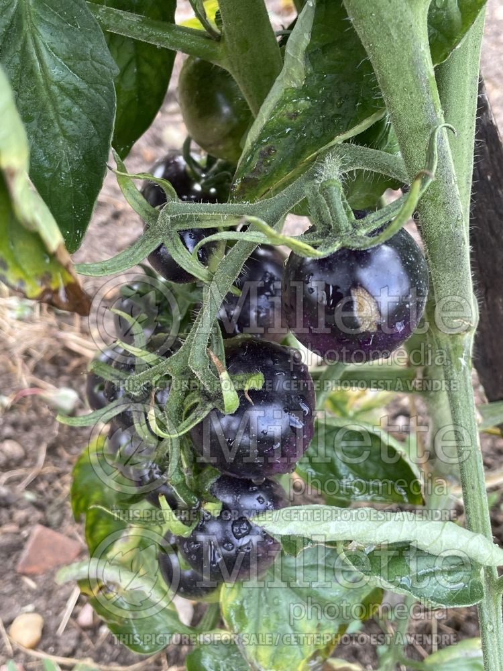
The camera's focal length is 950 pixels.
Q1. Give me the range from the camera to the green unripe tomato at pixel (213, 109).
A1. approximately 13.4 inches

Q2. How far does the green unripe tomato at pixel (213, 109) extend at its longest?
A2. approximately 1.6 inches

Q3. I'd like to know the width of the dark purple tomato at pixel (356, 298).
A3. approximately 1.4 inches

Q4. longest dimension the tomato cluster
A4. approximately 6.0 inches

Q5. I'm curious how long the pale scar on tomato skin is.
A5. approximately 0.5 inches

